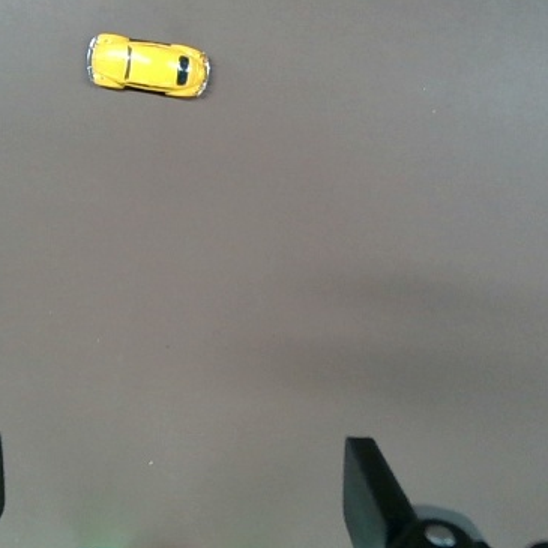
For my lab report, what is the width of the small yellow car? 4.3 centimetres
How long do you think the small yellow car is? 11.3 centimetres
